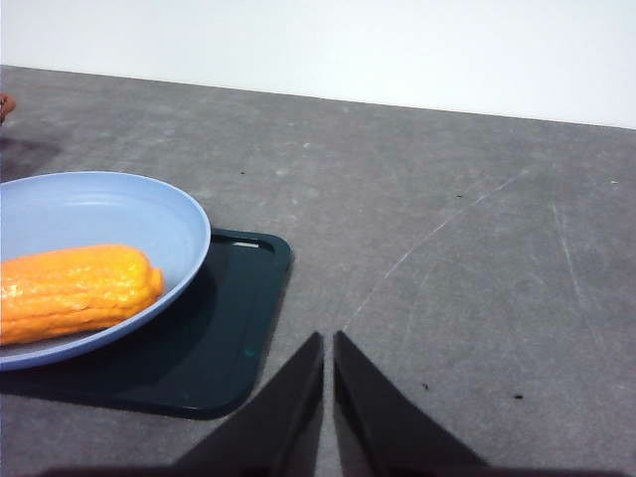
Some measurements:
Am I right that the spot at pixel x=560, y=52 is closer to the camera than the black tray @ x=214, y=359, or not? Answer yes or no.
No.
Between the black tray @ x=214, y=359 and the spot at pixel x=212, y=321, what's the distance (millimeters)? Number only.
31
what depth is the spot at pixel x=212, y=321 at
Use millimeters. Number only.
280
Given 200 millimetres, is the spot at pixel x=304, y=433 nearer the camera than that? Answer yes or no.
Yes.
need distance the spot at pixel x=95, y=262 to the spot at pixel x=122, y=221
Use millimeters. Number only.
121
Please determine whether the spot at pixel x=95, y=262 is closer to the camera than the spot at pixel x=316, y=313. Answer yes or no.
Yes.
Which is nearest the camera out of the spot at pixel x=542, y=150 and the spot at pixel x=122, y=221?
spot at pixel x=122, y=221
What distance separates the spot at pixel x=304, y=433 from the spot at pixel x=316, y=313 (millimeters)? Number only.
214
